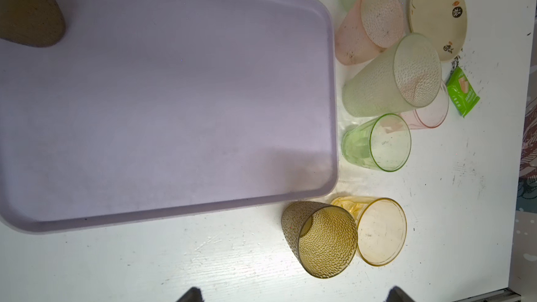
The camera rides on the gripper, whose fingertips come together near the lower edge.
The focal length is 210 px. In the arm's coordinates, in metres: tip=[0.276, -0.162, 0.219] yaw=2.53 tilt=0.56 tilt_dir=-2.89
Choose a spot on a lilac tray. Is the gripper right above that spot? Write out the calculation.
Lilac tray: pixel (172, 112)
Where the gripper would land: (233, 211)
Offset right in the image ≈ -0.071 m
Offset up in the image ≈ 0.117 m
Image right, in the arm's axes = (cos(yaw), sin(yaw)) = (cos(2.53), sin(2.53)) = (-0.819, 0.574)
Image up, in the arm's axes = (-sin(yaw), cos(yaw)) = (-0.574, -0.819)
Move = offset right · image right + offset up · image up = -0.071 · (-0.819, 0.574) + 0.117 · (-0.574, -0.819) = (-0.009, -0.137) m
Goal = tip + move = (0.276, -0.162) + (-0.009, -0.137) = (0.267, -0.299) m
Length of the move = √((-0.009)² + (-0.137)²) = 0.137 m
Lined up (within 0.02 m)? 0.137 ≥ 0.02, so no
